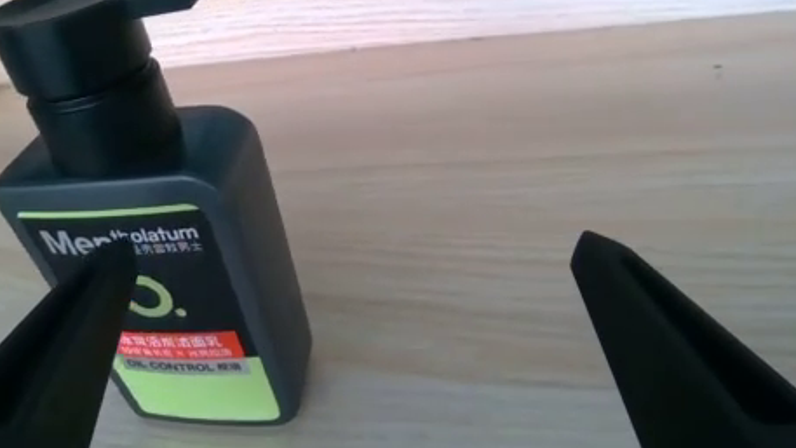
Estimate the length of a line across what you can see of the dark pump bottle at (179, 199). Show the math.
Physical size ≈ 6.7 cm
Endpoints: (21, 242), (270, 176)
Size in the image = √((270 − 21)² + (242 − 176)²) = 258 px
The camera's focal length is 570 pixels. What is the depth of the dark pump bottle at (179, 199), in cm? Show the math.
Depth = focal length × physical size ÷ size in the image = 570 × 6.7 ÷ 258 = 14.8 cm
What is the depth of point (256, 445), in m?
0.189
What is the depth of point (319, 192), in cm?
28.6
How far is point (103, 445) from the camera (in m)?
0.197
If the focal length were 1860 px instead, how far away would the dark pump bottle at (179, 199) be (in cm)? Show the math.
Depth = focal length × physical size ÷ size in the image = 1860 × 6.7 ÷ 258 = 48.3 cm
